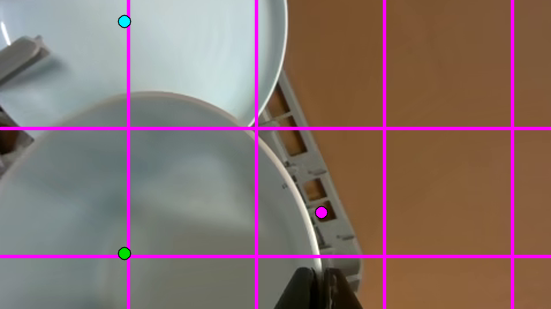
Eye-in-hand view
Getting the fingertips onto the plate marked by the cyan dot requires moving 0.120 metres left, 0.047 metres up and 0.169 metres forward.
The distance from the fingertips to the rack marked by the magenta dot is 0.392 metres.
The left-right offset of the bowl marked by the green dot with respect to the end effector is 0.077 metres left.
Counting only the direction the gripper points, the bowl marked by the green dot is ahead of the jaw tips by 0.045 metres.
